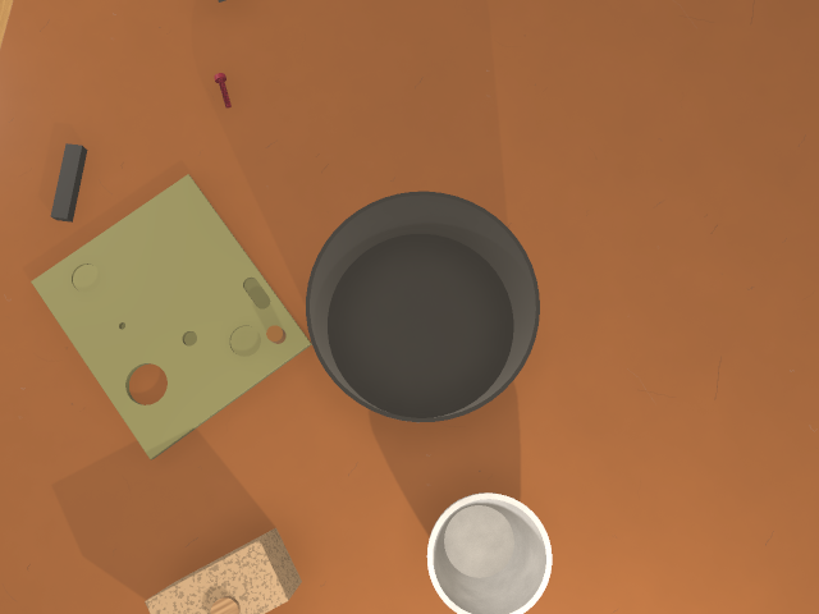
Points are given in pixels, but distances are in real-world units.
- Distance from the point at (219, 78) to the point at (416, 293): 28.9 centimeters
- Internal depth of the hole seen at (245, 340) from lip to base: 0.4 centimeters
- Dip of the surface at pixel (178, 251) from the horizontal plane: 0°
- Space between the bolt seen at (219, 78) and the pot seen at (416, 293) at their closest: 19.5 centimeters
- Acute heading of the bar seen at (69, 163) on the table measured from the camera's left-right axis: 83°
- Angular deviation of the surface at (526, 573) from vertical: 8°
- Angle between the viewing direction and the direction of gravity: 9°
